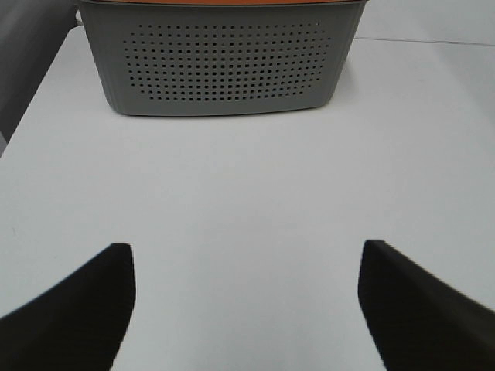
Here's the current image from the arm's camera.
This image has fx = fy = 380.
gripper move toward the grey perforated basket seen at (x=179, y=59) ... left 0.07m; up 0.03m; forward 0.38m
